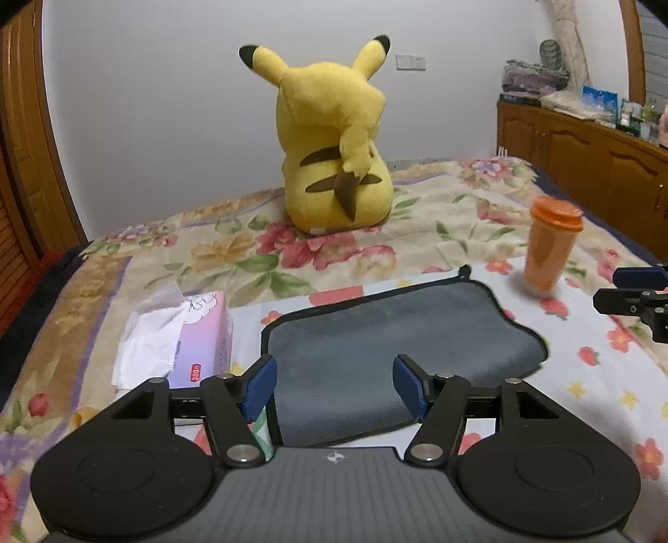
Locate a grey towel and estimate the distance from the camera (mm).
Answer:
(397, 334), 355 mm

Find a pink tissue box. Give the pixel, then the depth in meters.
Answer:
(196, 338), 0.298 meters

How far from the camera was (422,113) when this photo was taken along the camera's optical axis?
1.505m

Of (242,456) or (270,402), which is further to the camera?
(270,402)

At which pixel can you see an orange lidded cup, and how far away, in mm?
[551,247], 345 mm

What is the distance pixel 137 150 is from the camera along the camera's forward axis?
49.25 inches

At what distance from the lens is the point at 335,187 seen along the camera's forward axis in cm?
56.0

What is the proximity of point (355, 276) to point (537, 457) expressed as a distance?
0.468 meters

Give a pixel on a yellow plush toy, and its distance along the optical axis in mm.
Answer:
(338,146), 560 mm

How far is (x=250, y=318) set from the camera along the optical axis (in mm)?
415

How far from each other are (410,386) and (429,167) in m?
0.948

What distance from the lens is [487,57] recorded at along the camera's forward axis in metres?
1.307

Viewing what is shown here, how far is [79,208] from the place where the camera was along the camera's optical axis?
1300mm

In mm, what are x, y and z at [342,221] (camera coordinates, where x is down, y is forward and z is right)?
(-135, 608, 9)

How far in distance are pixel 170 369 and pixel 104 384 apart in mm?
190

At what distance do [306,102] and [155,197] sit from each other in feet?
4.377

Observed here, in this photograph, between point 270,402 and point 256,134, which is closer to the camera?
point 270,402

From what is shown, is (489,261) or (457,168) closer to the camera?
(489,261)

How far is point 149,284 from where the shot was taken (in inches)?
21.34

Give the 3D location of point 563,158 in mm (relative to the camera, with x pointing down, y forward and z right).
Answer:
(-664, 1163, 1146)

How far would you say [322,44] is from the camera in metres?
1.187
